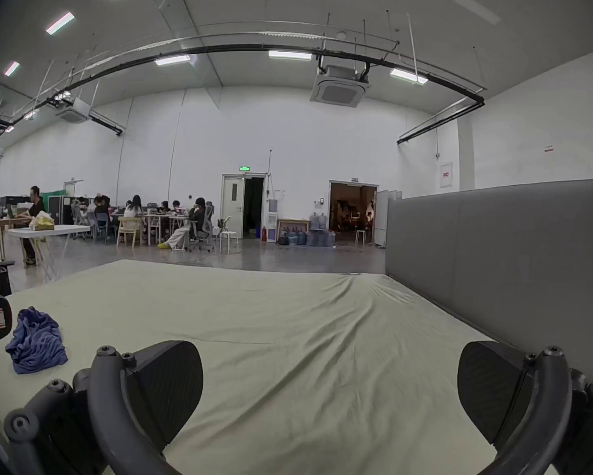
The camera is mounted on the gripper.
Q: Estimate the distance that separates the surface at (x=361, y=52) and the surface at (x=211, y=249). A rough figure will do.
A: 20 ft
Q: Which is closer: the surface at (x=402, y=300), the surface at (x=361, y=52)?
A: the surface at (x=402, y=300)
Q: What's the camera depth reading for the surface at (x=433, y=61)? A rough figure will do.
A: 13 ft
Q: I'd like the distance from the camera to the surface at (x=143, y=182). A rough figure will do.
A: 23 ft
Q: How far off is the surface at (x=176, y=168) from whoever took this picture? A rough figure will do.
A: 23 ft
